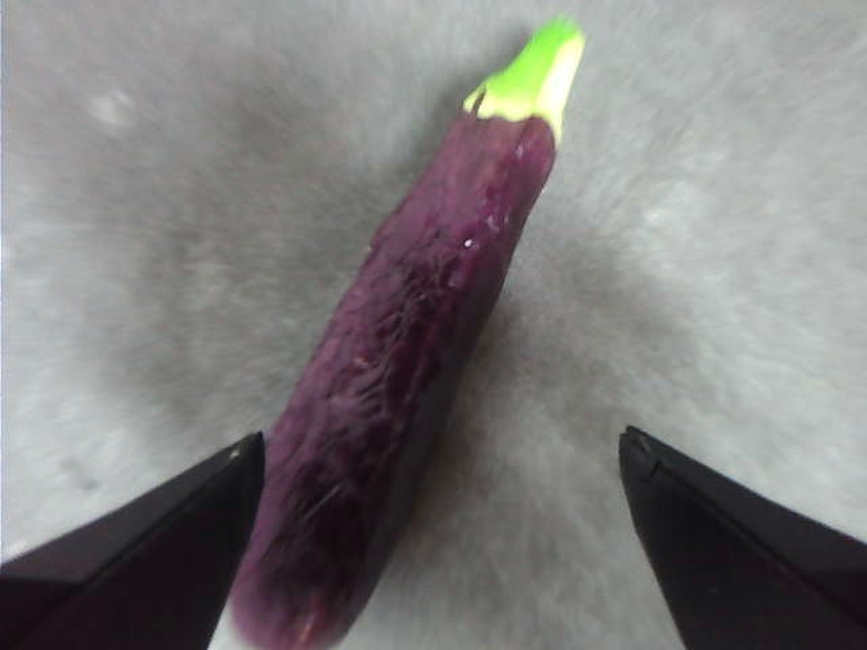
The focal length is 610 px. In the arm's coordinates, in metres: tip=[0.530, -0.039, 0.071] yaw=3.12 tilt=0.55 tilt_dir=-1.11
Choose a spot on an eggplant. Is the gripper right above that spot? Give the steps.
Eggplant: at (407, 367)
Spot straight below the gripper: (490, 437)
Offset right in the image: about -0.013 m
Offset up in the image: about 0.020 m
Image right, in the arm's axes = (cos(yaw), sin(yaw)) = (cos(3.12), sin(3.12)) = (-1.000, 0.022)
Image up, in the arm's axes = (-sin(yaw), cos(yaw)) = (-0.022, -1.000)
Move = offset right * image right + offset up * image up = -0.013 * (-1.000, 0.022) + 0.020 * (-0.022, -1.000) = (0.013, -0.020) m
New position = tip + move = (0.530, -0.039) + (0.013, -0.020) = (0.543, -0.059) m
Distance to move = sqrt(0.013^2 + (-0.020)^2) = 0.024 m
Lined up (within 0.02 m)? 0.024 >= 0.02, so no
